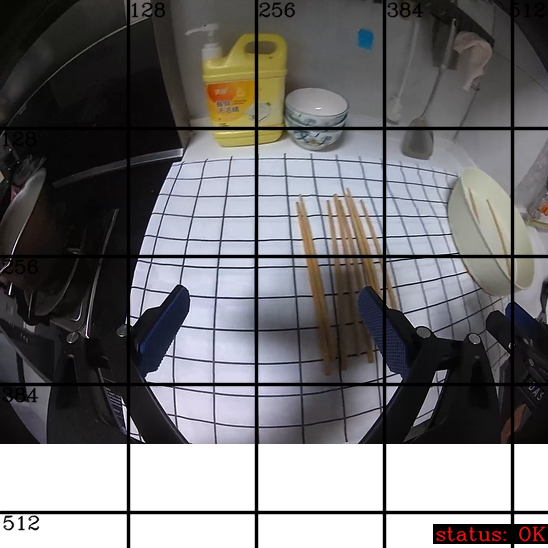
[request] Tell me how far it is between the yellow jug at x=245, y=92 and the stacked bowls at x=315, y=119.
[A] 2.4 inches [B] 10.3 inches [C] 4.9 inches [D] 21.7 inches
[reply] C
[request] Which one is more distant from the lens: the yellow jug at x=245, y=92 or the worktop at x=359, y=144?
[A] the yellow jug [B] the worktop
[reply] B
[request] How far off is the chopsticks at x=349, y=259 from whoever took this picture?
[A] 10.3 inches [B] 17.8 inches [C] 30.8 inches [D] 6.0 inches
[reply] A
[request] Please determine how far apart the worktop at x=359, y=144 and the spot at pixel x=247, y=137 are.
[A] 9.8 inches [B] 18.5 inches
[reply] A
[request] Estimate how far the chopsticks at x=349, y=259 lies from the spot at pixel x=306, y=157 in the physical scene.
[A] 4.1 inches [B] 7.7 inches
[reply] B
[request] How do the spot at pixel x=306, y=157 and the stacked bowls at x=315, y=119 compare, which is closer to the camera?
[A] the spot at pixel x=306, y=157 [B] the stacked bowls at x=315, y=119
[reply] B
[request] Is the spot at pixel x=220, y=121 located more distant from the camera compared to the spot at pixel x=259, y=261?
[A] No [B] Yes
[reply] B
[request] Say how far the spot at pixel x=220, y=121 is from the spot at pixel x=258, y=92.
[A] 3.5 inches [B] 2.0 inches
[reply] A
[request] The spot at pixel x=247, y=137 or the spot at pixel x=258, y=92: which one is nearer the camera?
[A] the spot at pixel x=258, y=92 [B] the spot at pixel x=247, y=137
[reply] A
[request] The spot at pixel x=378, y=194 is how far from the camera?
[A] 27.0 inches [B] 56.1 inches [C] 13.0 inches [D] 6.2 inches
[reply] C
